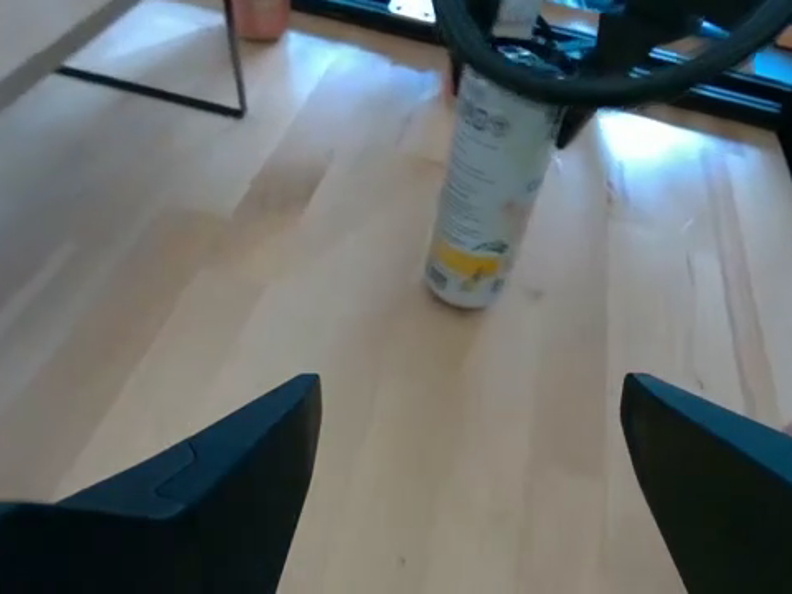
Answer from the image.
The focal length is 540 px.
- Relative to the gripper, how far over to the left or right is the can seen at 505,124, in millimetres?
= right: 32
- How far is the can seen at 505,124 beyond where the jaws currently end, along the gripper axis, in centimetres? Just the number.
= 17.5
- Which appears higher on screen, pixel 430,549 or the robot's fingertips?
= the robot's fingertips
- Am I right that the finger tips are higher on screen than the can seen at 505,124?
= no
